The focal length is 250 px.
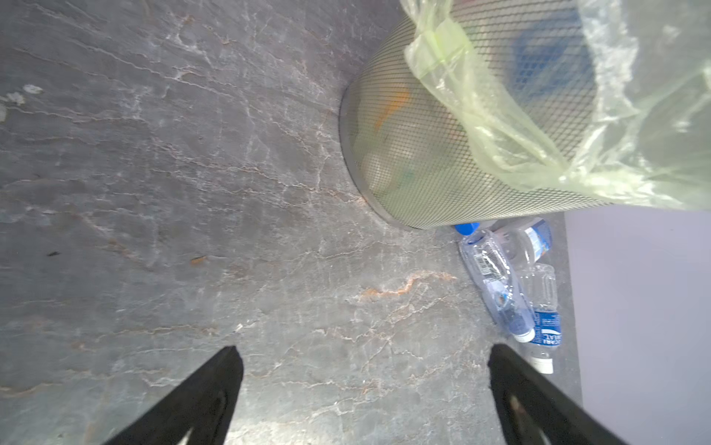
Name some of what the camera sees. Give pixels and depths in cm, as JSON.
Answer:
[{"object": "bin", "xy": [461, 154], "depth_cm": 19.3}]

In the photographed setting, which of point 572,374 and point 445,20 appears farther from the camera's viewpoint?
point 572,374

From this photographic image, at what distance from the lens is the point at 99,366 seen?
150 mm

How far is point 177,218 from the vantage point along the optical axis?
18.5 centimetres

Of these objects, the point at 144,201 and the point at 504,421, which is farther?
the point at 144,201

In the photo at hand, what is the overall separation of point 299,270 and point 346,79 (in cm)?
22.4

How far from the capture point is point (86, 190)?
0.160 meters

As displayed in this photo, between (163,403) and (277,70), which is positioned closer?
(163,403)

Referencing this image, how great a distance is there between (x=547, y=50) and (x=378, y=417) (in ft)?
1.005

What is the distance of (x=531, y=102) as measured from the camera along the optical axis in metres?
0.139

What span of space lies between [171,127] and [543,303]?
53.4 cm

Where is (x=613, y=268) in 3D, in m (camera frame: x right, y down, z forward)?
(0.635, 0.117, 0.628)

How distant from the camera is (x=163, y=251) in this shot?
177 mm

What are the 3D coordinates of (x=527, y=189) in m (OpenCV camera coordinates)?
(0.095, -0.016, 0.142)

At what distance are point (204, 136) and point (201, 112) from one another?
0.020 meters

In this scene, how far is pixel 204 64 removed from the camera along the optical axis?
21.5 centimetres

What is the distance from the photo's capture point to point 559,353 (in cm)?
54.5

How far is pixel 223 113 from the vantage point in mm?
217
